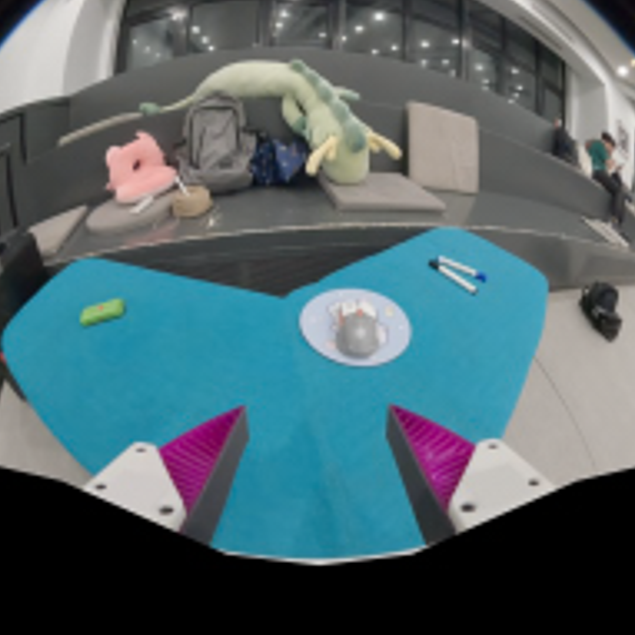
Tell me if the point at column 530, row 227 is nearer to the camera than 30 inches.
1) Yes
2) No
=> 2
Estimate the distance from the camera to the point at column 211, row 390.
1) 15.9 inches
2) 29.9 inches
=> 1
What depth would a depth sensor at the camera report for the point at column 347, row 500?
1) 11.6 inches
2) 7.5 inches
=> 1
